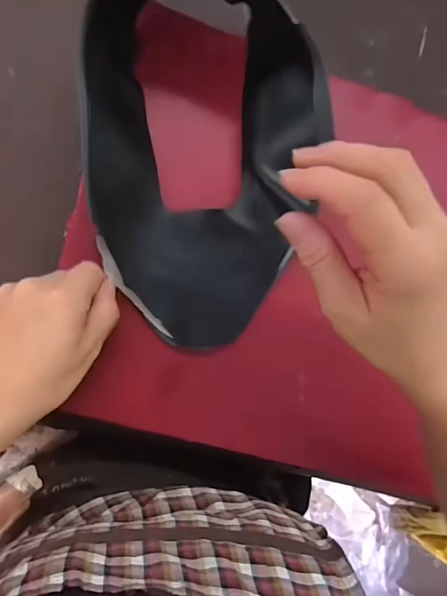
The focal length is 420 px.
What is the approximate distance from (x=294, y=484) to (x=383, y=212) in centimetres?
39.0

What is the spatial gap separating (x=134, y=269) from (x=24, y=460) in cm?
25.4

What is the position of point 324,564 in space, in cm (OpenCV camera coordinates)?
(6.1, 16.2, 24.7)

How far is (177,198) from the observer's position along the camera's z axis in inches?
13.44

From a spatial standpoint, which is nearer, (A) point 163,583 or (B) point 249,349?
(A) point 163,583

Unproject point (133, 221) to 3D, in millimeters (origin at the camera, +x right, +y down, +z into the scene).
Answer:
(-63, -52, 293)

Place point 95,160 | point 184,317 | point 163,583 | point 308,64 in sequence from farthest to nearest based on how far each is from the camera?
point 184,317 > point 308,64 > point 95,160 > point 163,583

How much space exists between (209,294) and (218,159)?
107 millimetres

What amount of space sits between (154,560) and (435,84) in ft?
1.395

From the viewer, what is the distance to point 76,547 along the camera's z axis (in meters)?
0.217

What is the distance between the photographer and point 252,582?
219 millimetres

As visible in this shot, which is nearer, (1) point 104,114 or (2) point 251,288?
(1) point 104,114

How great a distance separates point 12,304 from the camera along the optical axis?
237 mm

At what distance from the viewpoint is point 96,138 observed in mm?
258

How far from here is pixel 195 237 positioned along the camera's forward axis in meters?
0.319

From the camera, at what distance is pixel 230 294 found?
332 millimetres

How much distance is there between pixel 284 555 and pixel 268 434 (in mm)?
108

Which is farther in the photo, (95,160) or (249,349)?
(249,349)

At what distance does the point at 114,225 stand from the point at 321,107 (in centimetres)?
15.2

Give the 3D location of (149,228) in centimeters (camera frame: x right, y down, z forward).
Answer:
(-5.4, -4.8, 30.2)

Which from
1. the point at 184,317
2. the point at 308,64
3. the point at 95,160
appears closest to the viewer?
the point at 95,160

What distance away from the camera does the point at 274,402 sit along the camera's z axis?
1.123 feet

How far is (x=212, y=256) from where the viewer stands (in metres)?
0.325
